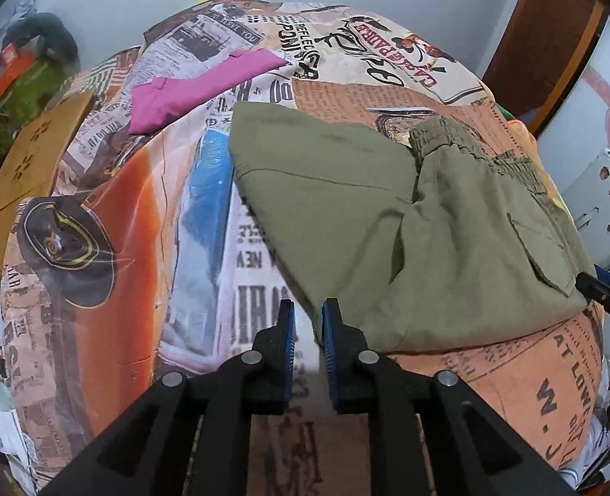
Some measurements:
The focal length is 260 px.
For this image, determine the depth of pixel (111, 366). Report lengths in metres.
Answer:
0.144 m
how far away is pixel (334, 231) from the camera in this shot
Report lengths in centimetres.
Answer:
13.8 cm
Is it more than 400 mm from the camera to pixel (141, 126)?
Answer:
Nope
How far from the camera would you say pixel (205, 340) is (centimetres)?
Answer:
12.1 cm
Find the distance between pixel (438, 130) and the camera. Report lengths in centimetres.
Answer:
17.7 cm
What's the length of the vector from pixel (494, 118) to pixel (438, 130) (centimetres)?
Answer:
33.1 cm
